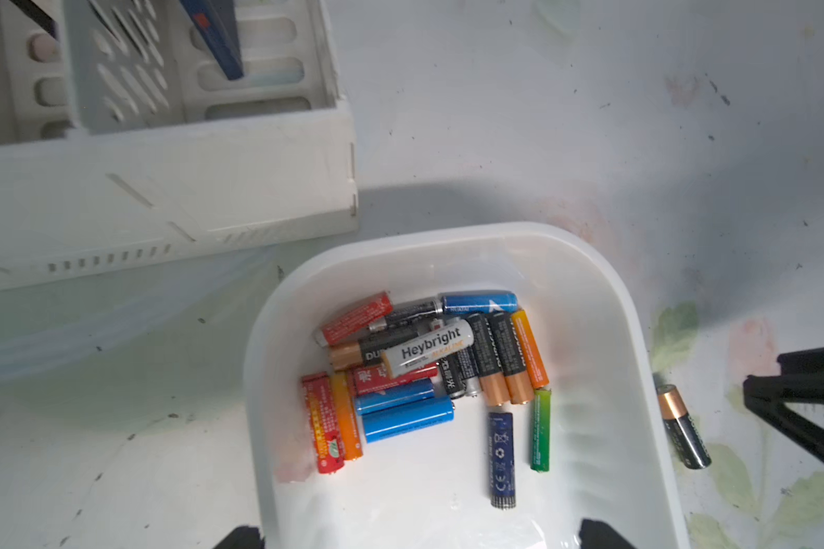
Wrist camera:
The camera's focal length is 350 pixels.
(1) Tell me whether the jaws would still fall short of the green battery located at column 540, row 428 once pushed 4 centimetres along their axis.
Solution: Yes.
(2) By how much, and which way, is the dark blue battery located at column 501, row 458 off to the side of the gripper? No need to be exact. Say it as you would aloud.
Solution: Four centimetres to the right.
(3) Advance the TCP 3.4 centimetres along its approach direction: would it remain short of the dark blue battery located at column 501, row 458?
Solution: Yes.
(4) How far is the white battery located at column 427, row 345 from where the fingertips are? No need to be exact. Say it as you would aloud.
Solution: Nine centimetres.
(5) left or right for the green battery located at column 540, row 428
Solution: Right.
